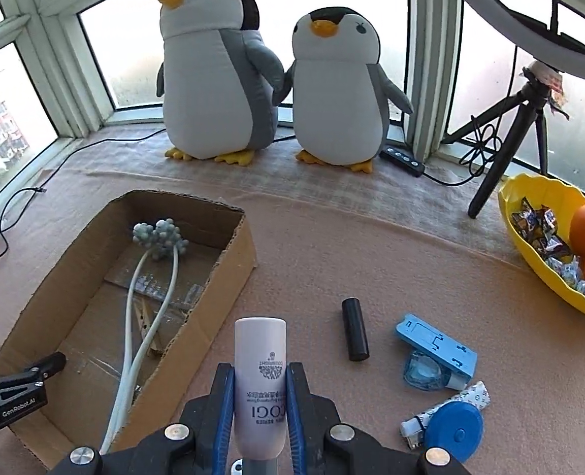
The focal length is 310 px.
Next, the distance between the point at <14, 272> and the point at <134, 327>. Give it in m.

0.282 m

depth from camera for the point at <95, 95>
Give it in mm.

577 mm

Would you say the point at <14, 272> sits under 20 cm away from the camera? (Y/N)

N

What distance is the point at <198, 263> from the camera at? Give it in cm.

30.8 cm

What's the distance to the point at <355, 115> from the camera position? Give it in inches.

14.0 in

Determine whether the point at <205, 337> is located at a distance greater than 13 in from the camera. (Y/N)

N

